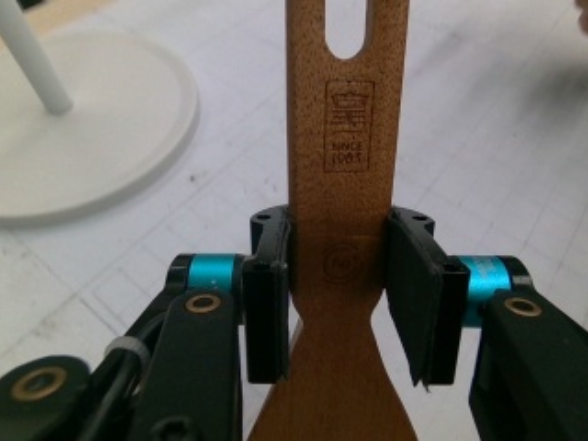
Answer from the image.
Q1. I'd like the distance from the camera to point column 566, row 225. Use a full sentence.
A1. From the viewpoint of this photo, point column 566, row 225 is 268 millimetres away.

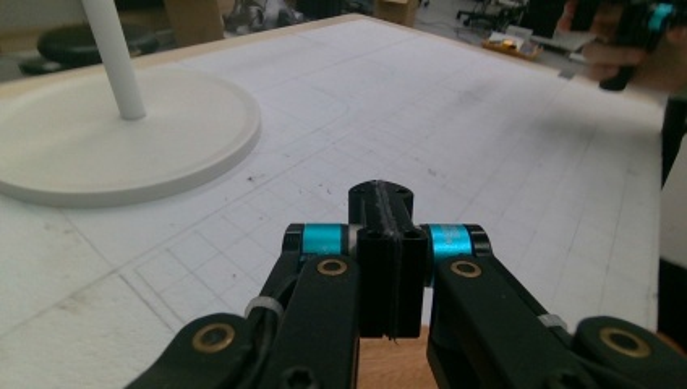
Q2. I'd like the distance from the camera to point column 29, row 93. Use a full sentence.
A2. From the viewpoint of this photo, point column 29, row 93 is 310 millimetres away.

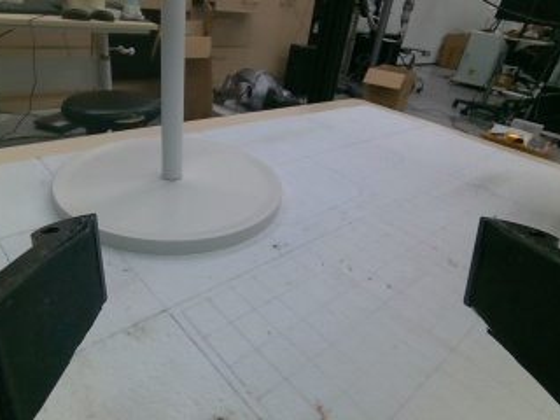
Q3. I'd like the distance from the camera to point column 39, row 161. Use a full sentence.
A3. From the viewpoint of this photo, point column 39, row 161 is 362 millimetres away.

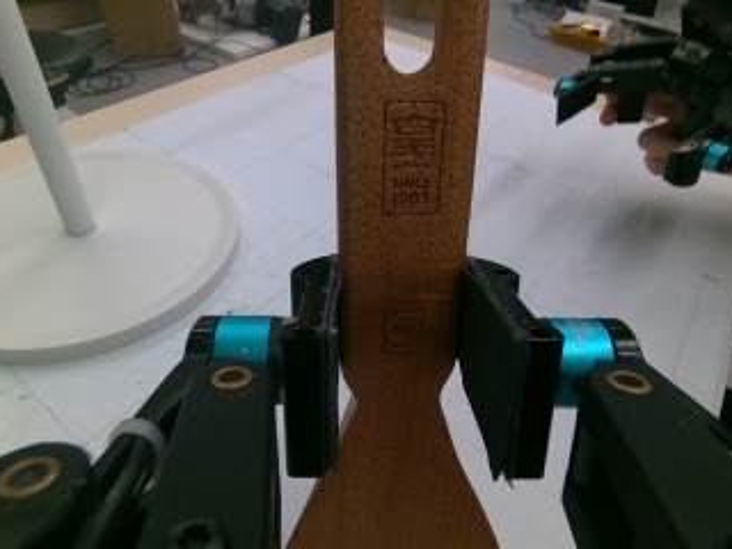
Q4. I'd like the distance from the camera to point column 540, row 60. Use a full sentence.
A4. From the viewpoint of this photo, point column 540, row 60 is 2525 millimetres away.

